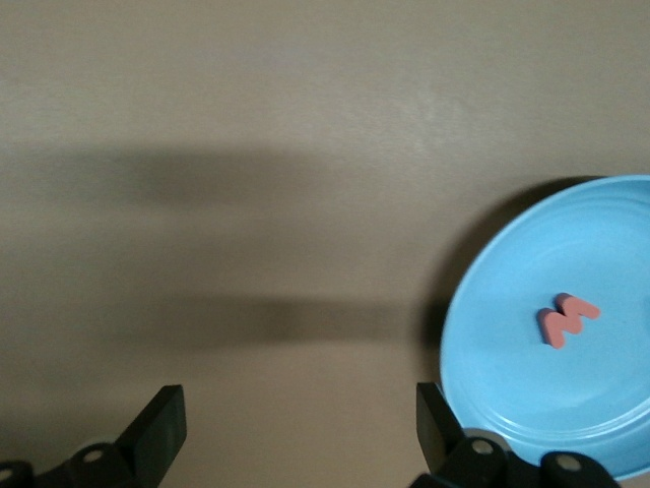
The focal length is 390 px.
What distance separates the red letter at pixel 567,319 from the camera? No need to be exact. Answer: Along the camera's viewing axis, the red letter at pixel 567,319 is 238 mm out.
I want to know how far the spot at pixel 423,422 is from the camera. No need to be exact. Answer: By my estimate, the spot at pixel 423,422 is 138 mm from the camera.
From this vantage point, how far off is the spot at pixel 516,111? No need to be exact. Answer: The z-distance from the camera to the spot at pixel 516,111 is 221 mm.
How far from the camera would you say the spot at pixel 171,224 is? No need to be exact. Answer: The camera sees the spot at pixel 171,224 at a depth of 225 mm.
